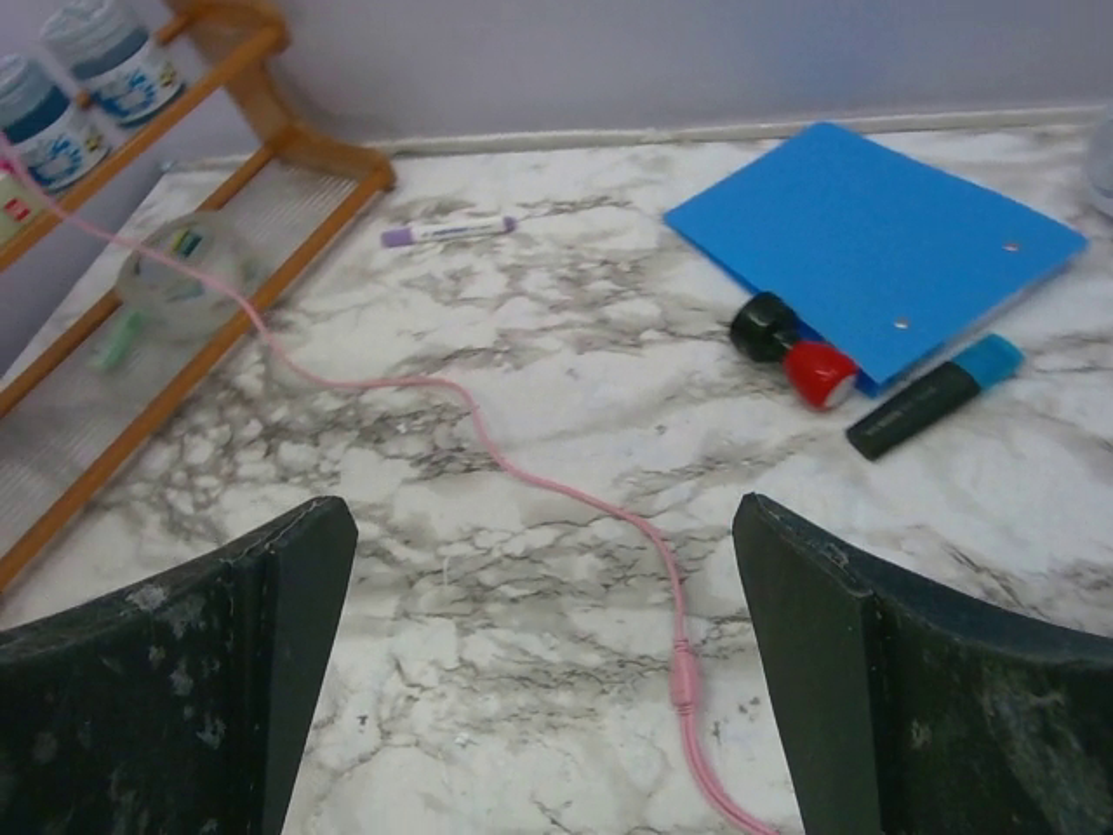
in this photo, which way does the purple pen at (451, 228) have to slide to end up at the black highlighter at (931, 392): right or left?
right
The red knob at (818, 371) is staying where it is; to get the purple pen at (451, 228) there, must it go farther from the camera or closer to it?
closer
Is the black knob at (760, 326) too wide for gripper fingers that max out at 0.61 inches? Reply YES or NO.
YES.
